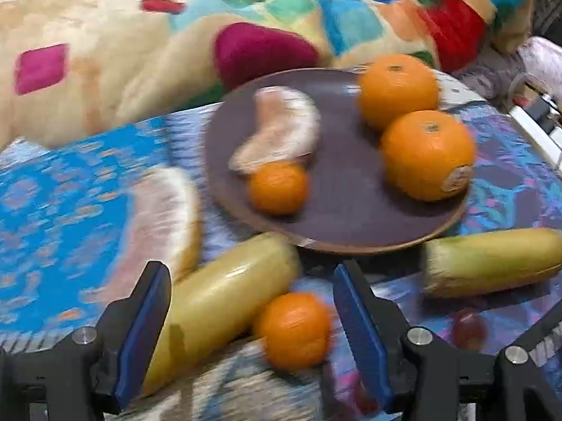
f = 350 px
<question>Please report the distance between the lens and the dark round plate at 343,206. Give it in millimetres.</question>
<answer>Somewhere near 210 millimetres.</answer>
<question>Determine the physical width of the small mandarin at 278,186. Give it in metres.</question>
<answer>0.034 metres, roughly.</answer>
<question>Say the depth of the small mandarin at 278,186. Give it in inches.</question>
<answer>Roughly 7.3 inches from the viewpoint.</answer>
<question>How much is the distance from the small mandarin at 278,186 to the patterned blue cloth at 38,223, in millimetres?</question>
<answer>It's about 171 millimetres.</answer>
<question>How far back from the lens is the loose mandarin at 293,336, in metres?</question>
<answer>Approximately 0.132 metres.</answer>
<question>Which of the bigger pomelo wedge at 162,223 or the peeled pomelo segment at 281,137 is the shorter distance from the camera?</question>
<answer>the bigger pomelo wedge</answer>
